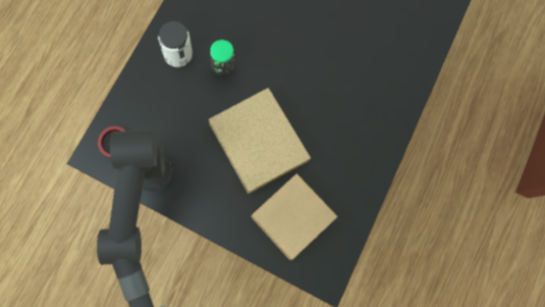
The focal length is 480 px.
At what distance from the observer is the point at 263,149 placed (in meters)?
1.35

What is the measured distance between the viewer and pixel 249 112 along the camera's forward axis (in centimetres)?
136.3

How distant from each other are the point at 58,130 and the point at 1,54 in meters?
0.48

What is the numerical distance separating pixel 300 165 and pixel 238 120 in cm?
22.0

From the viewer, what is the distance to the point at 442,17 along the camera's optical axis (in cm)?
153.9

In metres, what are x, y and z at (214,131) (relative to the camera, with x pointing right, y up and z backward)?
(-0.168, 0.064, -1.372)

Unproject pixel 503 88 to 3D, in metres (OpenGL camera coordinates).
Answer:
(1.019, 0.294, -2.284)

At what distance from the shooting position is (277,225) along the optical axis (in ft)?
4.27

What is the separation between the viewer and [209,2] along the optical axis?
1.48 metres

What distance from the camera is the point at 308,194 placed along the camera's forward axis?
1.33 m

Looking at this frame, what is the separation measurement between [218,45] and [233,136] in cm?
26.1

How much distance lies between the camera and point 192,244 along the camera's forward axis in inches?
79.51

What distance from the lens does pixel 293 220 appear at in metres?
1.31

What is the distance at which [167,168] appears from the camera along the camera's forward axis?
1.33m

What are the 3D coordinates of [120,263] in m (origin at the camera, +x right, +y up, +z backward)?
(-0.366, -0.267, -1.132)
